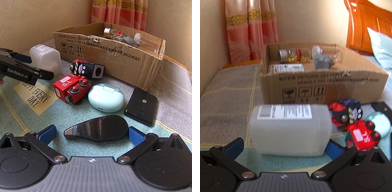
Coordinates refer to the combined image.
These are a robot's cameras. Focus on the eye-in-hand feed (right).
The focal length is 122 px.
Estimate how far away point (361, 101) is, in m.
0.208
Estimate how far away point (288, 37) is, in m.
0.942
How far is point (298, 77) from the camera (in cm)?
15.9
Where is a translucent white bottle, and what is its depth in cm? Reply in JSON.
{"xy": [290, 131], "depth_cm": 11.3}
